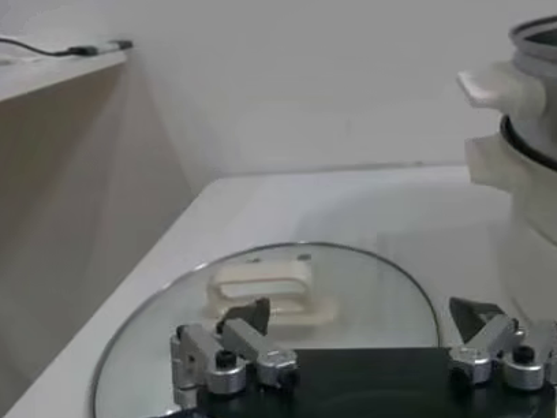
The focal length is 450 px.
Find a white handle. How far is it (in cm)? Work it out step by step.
Location: (501, 89)
Edge pixels: (462, 89), (544, 89)
Size in the image = 544 - 462 = 82 px
Physical size ≈ 5.2 cm
Depth = focal length · physical size / size in the image = 450 · 5.2 / 82 = 28.5 cm
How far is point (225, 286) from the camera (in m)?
0.357
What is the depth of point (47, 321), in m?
0.899
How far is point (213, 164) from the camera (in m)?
0.721
